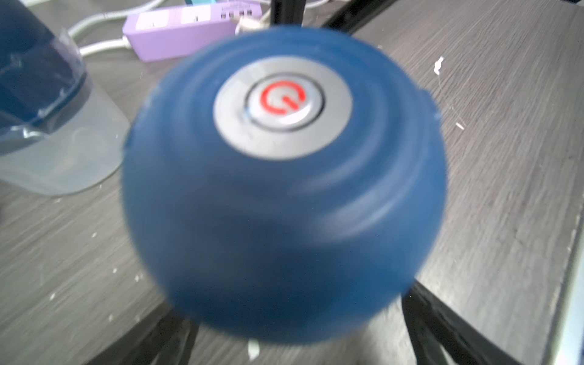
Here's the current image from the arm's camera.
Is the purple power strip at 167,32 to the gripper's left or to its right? left
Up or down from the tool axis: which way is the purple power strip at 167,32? up
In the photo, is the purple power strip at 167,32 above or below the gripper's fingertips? above
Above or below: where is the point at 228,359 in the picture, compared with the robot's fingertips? below
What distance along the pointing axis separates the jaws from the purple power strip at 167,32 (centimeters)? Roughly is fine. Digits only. 21
